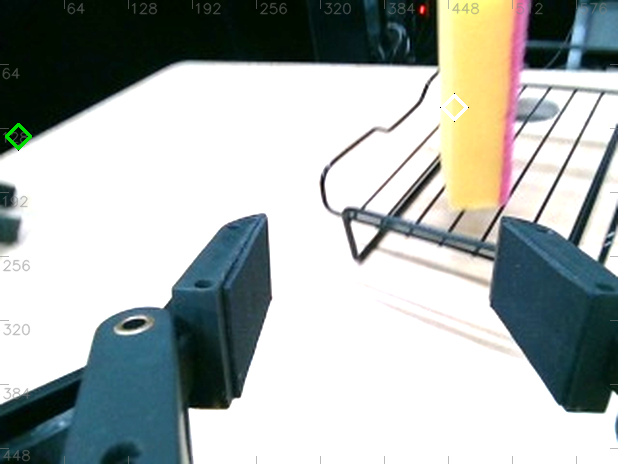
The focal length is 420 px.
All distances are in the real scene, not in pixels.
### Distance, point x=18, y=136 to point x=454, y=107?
113.2 centimeters

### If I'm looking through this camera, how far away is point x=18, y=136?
102.7 centimeters

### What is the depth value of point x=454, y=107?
18.0 centimeters

